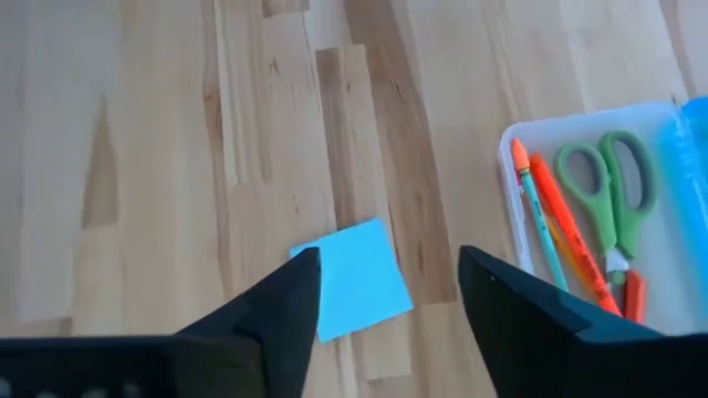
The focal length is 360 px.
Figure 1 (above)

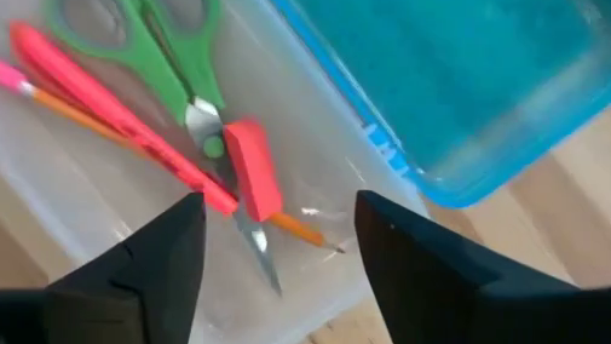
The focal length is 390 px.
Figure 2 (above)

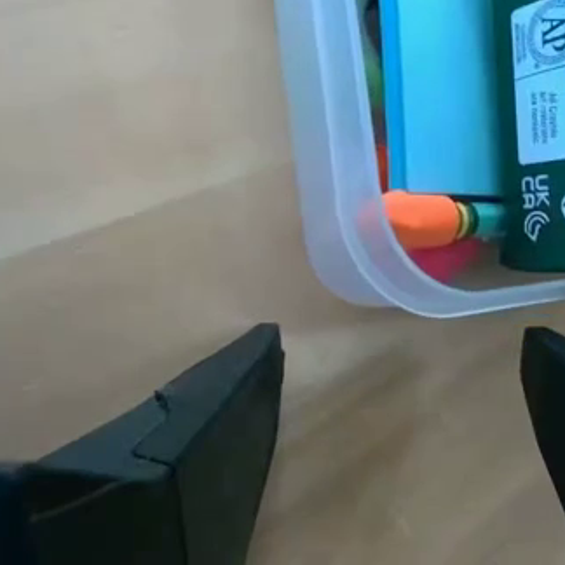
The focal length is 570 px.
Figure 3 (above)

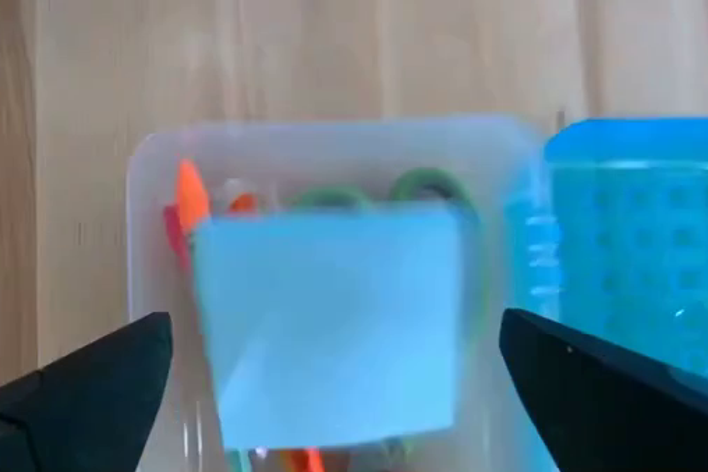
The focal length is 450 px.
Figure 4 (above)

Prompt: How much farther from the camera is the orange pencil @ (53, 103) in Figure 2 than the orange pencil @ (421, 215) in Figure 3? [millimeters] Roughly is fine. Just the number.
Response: 78

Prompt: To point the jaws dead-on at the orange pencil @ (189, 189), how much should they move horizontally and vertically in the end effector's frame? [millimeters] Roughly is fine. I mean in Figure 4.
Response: left by 48; up by 22

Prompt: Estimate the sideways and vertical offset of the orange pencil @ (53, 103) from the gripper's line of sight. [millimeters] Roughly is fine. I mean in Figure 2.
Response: left by 107; up by 5

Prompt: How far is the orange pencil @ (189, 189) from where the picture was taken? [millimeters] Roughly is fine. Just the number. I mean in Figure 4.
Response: 155

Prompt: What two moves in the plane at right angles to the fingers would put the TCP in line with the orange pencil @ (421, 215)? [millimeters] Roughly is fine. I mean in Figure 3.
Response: right by 2; up by 24

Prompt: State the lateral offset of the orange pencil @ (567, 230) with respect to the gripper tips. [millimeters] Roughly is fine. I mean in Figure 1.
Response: right by 149

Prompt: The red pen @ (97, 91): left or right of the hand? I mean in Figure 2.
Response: left

